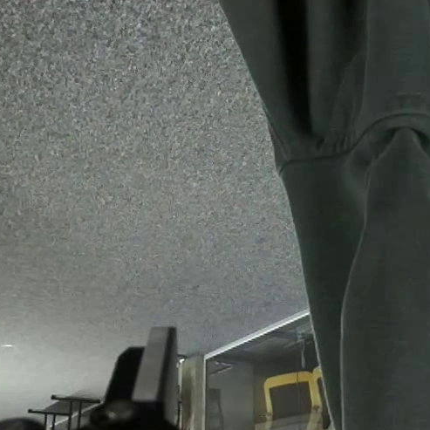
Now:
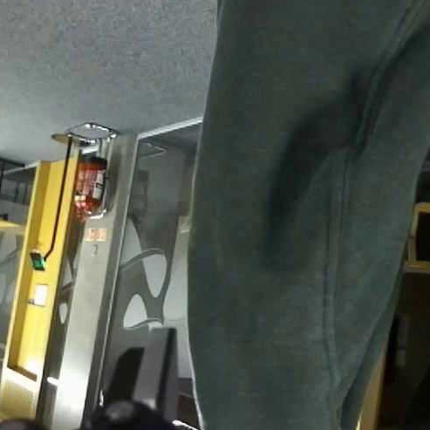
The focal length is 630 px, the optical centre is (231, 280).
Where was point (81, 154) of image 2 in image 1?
hidden
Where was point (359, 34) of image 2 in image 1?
out of view
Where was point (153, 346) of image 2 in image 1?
on the gripper
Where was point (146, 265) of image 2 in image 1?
out of view
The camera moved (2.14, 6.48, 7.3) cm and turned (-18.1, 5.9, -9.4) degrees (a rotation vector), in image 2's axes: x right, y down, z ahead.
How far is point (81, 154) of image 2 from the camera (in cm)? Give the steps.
In image 1: hidden, so can't triangulate
Depth ~ 512.1 cm
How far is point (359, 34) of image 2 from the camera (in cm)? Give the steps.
In image 1: out of view, so can't triangulate
Depth ~ 22.6 cm
